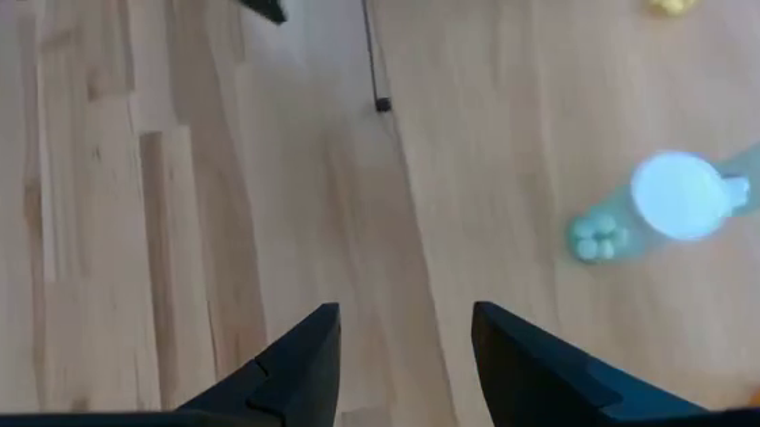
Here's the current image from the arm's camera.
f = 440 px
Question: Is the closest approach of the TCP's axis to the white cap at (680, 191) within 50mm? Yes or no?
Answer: No

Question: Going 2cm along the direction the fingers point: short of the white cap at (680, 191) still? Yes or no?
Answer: Yes

